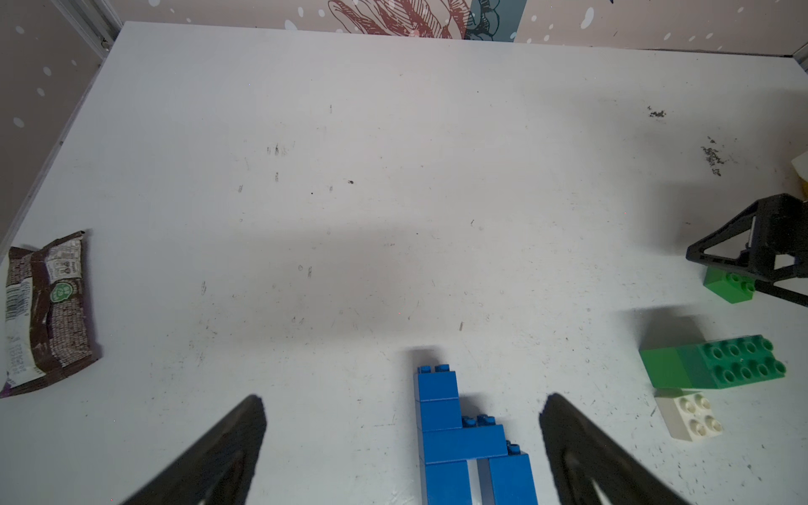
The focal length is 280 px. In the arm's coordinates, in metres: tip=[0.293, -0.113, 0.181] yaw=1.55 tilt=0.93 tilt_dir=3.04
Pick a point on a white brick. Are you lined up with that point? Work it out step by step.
White brick: at (688, 413)
Spot straight below the gripper: (381, 399)
Gap right in the picture ≈ 0.263 m
Gap up in the picture ≈ -0.011 m
Picture right, in the arm's axes = (cos(yaw), sin(yaw)) = (cos(1.55), sin(1.55)) = (0.021, 1.000)
Picture up, in the arm's axes = (-sin(yaw), cos(yaw)) = (-1.000, 0.021)
Move = gap right × picture right + gap up × picture up = 0.263 × (0.021, 1.000) + (-0.011) × (-1.000, 0.021) = (0.017, 0.263) m
Goal = tip + move = (0.293, -0.113) + (0.017, 0.263) = (0.310, 0.150) m
Length of the move = √(0.017² + 0.263²) = 0.264 m
Lined up (within 0.02 m)? 0.264 ≥ 0.02, so no
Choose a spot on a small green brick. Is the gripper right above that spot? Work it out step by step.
Small green brick: at (729, 286)
Spot straight below the gripper: (381, 399)
Gap right in the picture ≈ 0.364 m
Gap up in the picture ≈ 0.099 m
Picture right, in the arm's axes = (cos(yaw), sin(yaw)) = (cos(1.55), sin(1.55)) = (0.021, 1.000)
Picture up, in the arm's axes = (-sin(yaw), cos(yaw)) = (-1.000, 0.021)
Move = gap right × picture right + gap up × picture up = 0.364 × (0.021, 1.000) + 0.099 × (-1.000, 0.021) = (-0.091, 0.366) m
Goal = tip + move = (0.293, -0.113) + (-0.091, 0.366) = (0.202, 0.253) m
Length of the move = √((-0.091)² + 0.366²) = 0.377 m
Lined up (within 0.02 m)? 0.377 ≥ 0.02, so no
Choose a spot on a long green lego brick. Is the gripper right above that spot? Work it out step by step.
Long green lego brick: at (716, 363)
Spot straight below the gripper: (381, 399)
Gap right in the picture ≈ 0.265 m
Gap up in the picture ≈ 0.024 m
Picture right, in the arm's axes = (cos(yaw), sin(yaw)) = (cos(1.55), sin(1.55)) = (0.021, 1.000)
Picture up, in the arm's axes = (-sin(yaw), cos(yaw)) = (-1.000, 0.021)
Move = gap right × picture right + gap up × picture up = 0.265 × (0.021, 1.000) + 0.024 × (-1.000, 0.021) = (-0.018, 0.266) m
Goal = tip + move = (0.293, -0.113) + (-0.018, 0.266) = (0.275, 0.153) m
Length of the move = √((-0.018)² + 0.266²) = 0.267 m
Lined up (within 0.02 m)? 0.267 ≥ 0.02, so no
